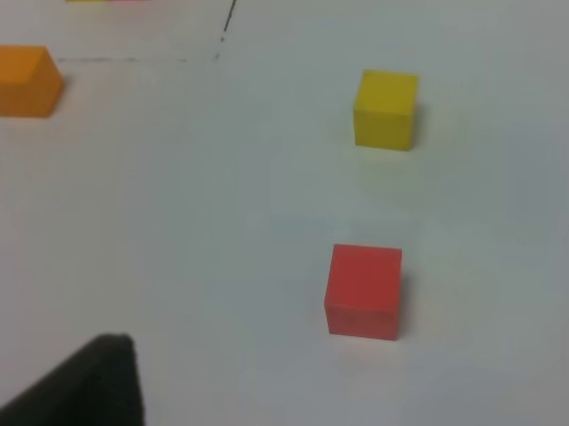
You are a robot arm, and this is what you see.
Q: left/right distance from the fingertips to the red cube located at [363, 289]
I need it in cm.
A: 1 centimetre right to line up with the red cube located at [363, 289].
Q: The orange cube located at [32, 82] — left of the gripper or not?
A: yes
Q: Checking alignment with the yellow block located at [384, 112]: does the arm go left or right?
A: Right.
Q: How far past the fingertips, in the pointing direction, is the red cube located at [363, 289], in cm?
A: The red cube located at [363, 289] is 21 centimetres ahead.
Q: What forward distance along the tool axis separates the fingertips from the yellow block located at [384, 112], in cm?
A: About 33 centimetres.
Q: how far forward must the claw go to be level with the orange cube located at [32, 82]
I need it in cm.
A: Around 38 centimetres forward.
